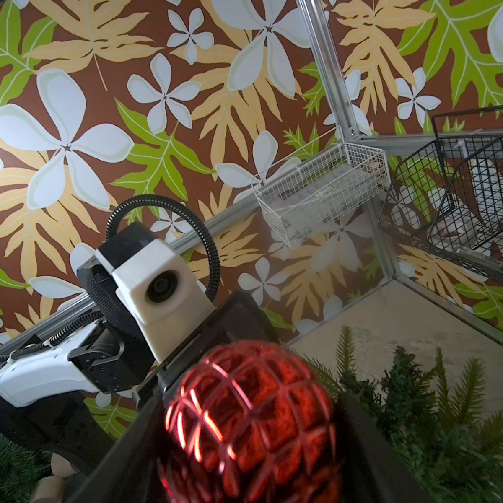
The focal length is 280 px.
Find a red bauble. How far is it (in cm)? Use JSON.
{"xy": [250, 426], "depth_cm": 6.7}
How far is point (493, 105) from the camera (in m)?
0.389
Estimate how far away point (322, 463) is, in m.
0.068
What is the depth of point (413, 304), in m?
0.734
